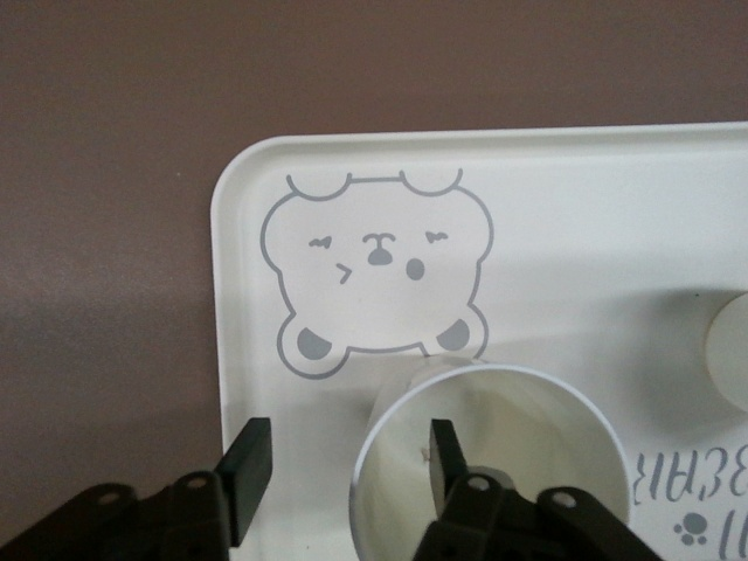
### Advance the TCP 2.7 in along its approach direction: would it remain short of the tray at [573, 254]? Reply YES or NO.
NO

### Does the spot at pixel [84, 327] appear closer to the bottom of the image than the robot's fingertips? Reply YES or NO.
NO

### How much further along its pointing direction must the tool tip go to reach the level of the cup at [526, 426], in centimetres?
approximately 1.6 cm

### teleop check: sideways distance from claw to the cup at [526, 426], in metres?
right: 0.070 m

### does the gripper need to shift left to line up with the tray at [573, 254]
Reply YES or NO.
NO

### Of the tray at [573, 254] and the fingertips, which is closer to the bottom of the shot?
the fingertips

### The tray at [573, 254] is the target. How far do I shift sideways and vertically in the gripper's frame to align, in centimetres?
right: 10.0 cm / up: 7.3 cm

